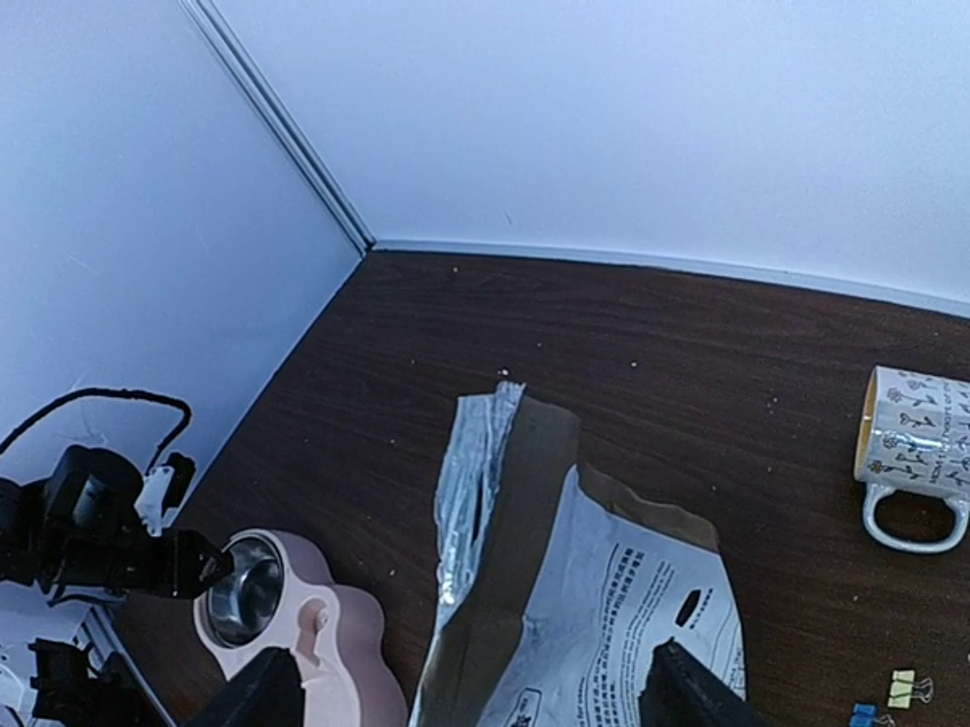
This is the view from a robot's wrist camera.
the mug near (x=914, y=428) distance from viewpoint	280 millimeters
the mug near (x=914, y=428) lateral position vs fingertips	302 millimeters to the right
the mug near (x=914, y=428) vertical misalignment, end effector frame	53 millimeters down
